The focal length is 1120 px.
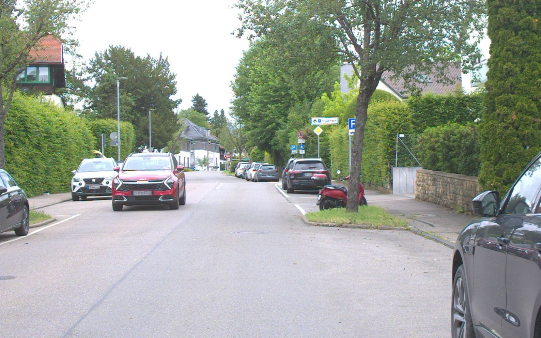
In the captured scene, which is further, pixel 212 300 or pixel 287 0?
pixel 287 0

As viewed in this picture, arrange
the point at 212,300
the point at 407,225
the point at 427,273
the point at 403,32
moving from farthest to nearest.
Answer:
the point at 403,32, the point at 407,225, the point at 427,273, the point at 212,300

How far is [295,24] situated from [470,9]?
209 inches

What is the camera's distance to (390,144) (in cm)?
4264

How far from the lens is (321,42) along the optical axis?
89.6 feet

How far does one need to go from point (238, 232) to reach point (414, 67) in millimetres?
5729

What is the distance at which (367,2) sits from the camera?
25453mm

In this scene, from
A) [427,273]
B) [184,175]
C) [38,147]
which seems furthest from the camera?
[38,147]

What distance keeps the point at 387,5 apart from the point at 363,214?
5140 mm

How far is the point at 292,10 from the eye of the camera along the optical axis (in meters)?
28.1

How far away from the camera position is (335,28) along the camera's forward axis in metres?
27.8

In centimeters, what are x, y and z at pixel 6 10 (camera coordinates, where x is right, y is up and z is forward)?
(-589, 352, 2487)

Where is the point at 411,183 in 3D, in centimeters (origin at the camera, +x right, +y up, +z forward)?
(528, -55, 4182)

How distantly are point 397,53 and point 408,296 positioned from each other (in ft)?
47.5

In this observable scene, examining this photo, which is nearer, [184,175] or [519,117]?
[519,117]

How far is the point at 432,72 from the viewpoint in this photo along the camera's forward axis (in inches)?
1184

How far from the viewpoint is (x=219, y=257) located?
1731 cm

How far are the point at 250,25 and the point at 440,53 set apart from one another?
4.70 m

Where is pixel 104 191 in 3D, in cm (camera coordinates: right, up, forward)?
(-593, -80, 3979)

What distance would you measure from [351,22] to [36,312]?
61.3 feet

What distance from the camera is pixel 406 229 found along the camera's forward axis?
24.5m

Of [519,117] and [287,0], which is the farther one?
[287,0]

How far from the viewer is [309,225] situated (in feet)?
86.5
